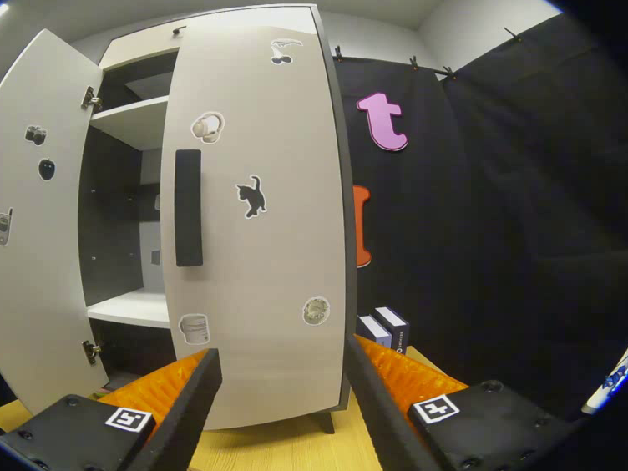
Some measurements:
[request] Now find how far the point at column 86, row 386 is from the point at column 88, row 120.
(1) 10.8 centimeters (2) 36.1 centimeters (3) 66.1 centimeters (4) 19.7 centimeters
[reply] (3) 66.1 centimeters
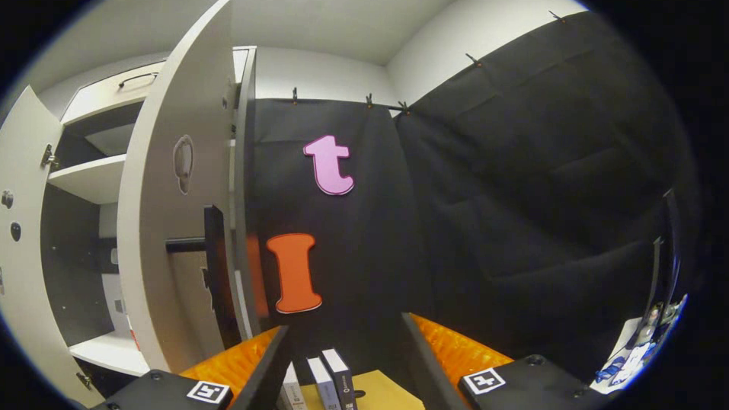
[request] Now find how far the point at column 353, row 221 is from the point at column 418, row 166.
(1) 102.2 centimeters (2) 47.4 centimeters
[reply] (2) 47.4 centimeters
